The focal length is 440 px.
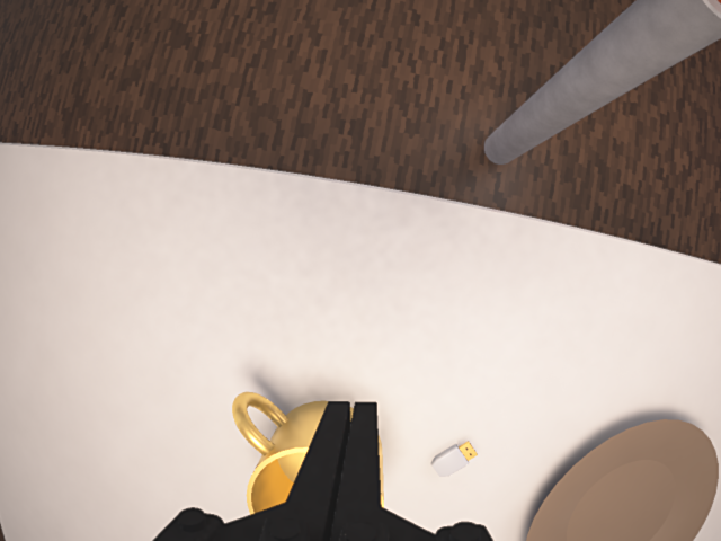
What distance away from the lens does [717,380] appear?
296 mm

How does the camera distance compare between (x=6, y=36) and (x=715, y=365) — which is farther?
(x=6, y=36)

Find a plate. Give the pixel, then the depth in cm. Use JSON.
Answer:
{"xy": [634, 488], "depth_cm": 30.1}

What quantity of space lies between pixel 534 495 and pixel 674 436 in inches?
5.24

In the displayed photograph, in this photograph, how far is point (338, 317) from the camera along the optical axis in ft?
1.001

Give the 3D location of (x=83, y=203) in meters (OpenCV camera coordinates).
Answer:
(-0.228, -0.054, 0.308)

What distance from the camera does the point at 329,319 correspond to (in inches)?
12.03

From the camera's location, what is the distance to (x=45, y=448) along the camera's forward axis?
12.80 inches

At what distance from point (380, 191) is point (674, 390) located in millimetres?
301

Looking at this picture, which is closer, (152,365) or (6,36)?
(152,365)

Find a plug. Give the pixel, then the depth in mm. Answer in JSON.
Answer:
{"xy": [453, 459], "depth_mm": 301}

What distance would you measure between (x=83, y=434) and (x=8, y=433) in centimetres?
11.6

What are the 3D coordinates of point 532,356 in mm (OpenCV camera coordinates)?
(126, 64, 302)

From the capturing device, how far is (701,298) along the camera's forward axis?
0.293 m

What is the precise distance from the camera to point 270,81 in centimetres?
112.9

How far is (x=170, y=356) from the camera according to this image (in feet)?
1.025

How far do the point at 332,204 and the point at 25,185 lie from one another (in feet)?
0.937

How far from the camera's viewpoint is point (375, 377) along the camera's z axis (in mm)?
307
